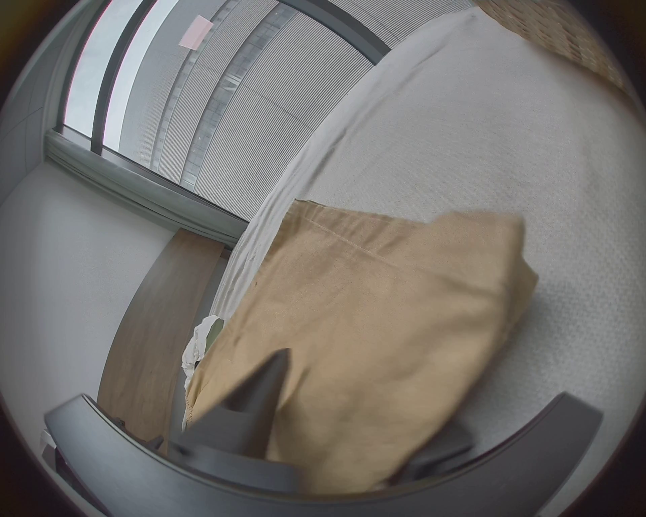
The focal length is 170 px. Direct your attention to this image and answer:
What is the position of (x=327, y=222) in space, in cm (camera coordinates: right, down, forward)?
(0.6, -4.0, 18.7)

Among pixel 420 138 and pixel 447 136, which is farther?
pixel 420 138

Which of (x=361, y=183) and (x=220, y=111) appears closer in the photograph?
(x=361, y=183)

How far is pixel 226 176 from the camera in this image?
3.431 feet

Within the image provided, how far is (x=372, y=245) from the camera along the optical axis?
0.416ft

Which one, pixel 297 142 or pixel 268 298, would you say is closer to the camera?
pixel 268 298

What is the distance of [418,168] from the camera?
99 mm

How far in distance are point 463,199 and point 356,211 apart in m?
0.08

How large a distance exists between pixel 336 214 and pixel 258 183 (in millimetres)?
1145

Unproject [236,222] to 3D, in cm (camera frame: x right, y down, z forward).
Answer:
(-63.8, -27.1, 121.0)

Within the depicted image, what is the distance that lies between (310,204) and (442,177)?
0.522 feet

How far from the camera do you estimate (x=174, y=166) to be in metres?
0.92

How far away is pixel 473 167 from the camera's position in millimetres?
65

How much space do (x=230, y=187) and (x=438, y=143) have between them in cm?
132.0

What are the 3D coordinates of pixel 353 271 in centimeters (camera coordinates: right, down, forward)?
(2.4, 0.9, 13.1)

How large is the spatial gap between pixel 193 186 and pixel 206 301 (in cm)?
83.6

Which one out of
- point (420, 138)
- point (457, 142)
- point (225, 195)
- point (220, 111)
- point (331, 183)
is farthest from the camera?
point (225, 195)

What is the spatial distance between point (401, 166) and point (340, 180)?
9.0 centimetres

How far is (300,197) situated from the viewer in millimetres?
291

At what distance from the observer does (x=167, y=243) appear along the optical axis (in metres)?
0.98

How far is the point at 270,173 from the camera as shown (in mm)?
1069

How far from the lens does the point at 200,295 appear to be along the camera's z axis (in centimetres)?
94.8

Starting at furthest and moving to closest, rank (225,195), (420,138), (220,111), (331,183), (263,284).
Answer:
(225,195)
(220,111)
(263,284)
(331,183)
(420,138)
